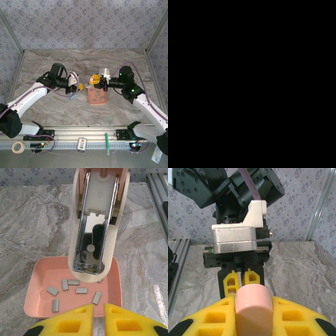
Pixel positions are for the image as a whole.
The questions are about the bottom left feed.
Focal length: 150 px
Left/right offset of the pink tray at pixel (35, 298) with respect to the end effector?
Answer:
left 0.132 metres
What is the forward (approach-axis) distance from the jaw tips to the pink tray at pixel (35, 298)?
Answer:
0.167 metres
